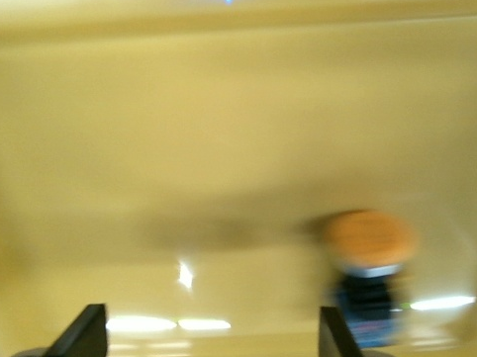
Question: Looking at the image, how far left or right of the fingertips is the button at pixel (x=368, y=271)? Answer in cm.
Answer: right: 7.4

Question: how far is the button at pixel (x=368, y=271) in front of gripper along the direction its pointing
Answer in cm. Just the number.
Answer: 2.9

